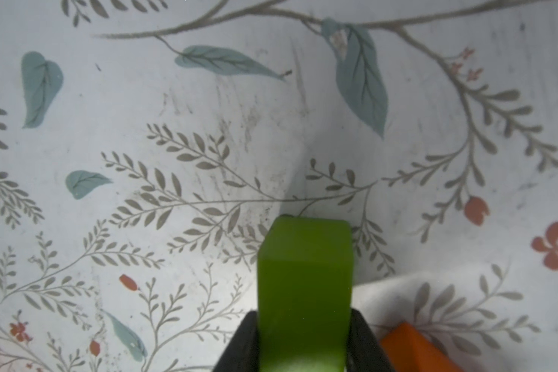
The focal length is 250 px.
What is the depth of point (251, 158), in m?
0.099
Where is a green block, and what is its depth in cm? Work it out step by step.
Pixel: (305, 266)
Endpoints: (258, 313), (350, 313)
Span in the image = 350 - 258 = 92 px
Actual span ~ 2.8 cm
Depth = focal length * actual span / span in the image = 250 * 2.8 / 92 = 7.6 cm
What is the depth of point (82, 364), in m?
0.143
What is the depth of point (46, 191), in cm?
11.7
